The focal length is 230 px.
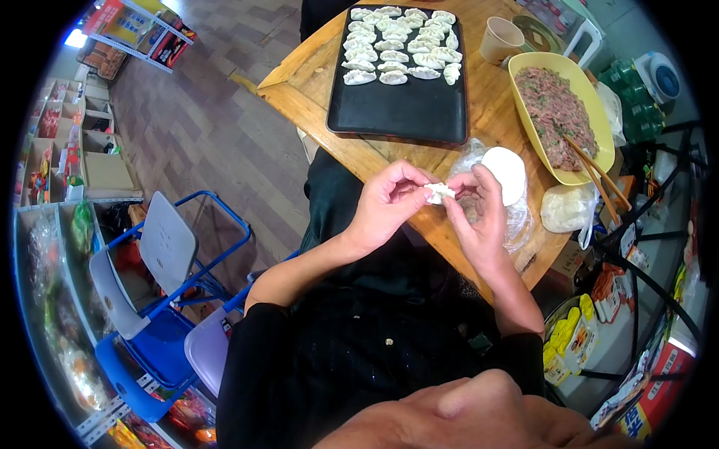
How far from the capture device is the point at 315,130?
361mm

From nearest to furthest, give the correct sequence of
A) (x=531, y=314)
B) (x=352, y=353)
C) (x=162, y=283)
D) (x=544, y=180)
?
1. (x=352, y=353)
2. (x=531, y=314)
3. (x=544, y=180)
4. (x=162, y=283)

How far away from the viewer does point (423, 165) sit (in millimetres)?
351

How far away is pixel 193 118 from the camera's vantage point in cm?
106.9

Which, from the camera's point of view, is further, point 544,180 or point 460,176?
point 544,180

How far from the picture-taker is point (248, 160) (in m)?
1.05

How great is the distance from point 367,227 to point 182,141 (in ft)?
5.02

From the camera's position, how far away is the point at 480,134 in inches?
13.18

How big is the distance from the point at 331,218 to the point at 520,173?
0.32 meters

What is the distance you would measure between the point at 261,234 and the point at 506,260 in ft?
3.49

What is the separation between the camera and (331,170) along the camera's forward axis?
37.5 cm

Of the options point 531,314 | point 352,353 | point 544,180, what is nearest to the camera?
point 352,353

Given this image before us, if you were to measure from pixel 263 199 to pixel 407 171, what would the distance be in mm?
966

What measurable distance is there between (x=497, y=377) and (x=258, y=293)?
14.43 inches

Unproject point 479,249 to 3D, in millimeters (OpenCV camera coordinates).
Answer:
(137, 24, 251)

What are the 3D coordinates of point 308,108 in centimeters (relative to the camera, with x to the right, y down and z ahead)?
(-9.8, -21.1, 35.7)

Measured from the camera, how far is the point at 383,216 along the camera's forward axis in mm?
261

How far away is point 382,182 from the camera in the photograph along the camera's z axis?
25.7 centimetres

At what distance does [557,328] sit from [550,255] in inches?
22.08

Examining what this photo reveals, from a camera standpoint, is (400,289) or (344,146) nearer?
(344,146)

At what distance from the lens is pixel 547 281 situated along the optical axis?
74.8cm

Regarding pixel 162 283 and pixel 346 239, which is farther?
pixel 162 283

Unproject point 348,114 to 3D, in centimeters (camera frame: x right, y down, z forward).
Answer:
(-2.7, -18.9, 34.8)
